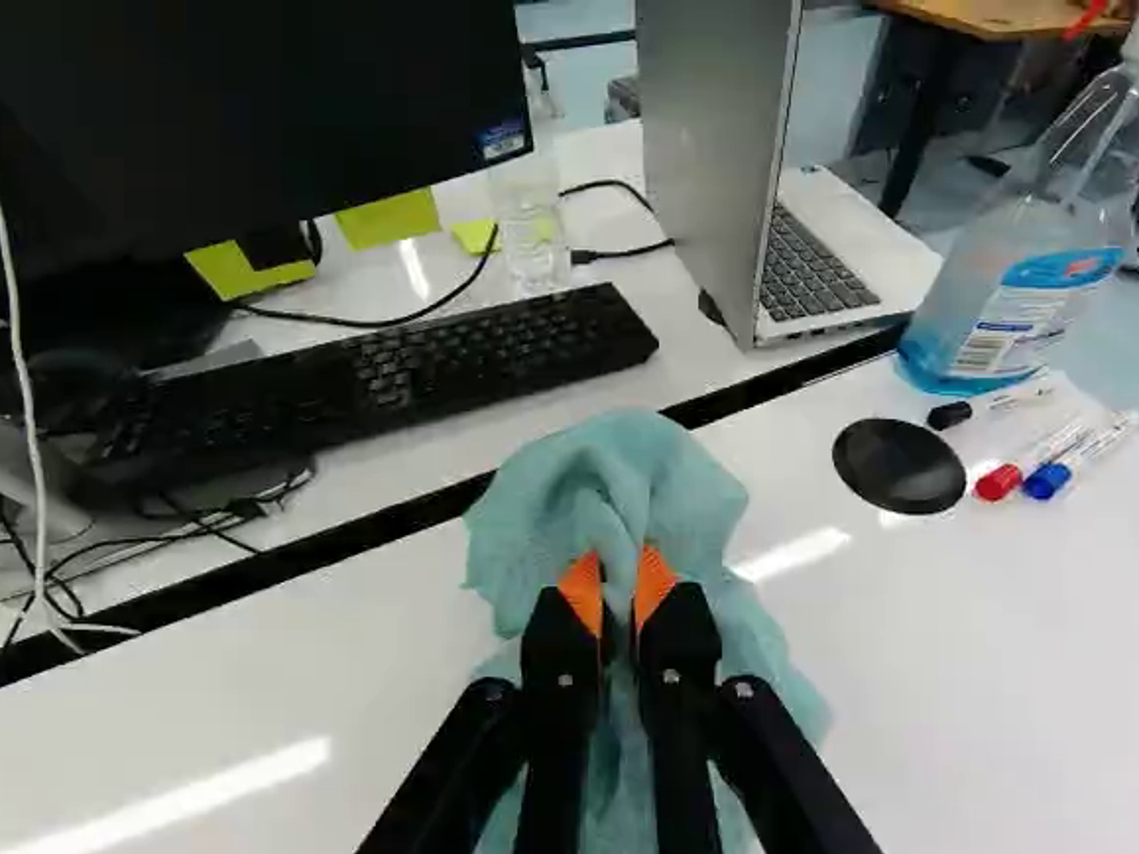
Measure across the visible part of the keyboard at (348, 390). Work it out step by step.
Real size ≈ 43.1 cm
Opposite edges: (92, 451), (641, 322)
Size in pixels = sqrt((641 - 92)^2 + (451 - 322)^2) = 564 px
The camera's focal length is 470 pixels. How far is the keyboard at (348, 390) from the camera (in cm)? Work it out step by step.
Distance from the camera = focal length * real size / size in pixels = 470 * 43.1 / 564 = 35.9 cm
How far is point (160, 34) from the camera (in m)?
0.218
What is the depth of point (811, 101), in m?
1.838
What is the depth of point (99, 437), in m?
0.346
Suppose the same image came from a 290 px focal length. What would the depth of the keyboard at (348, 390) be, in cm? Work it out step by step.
Distance from the camera = focal length * real size / size in pixels = 290 * 43.1 / 564 = 22.2 cm
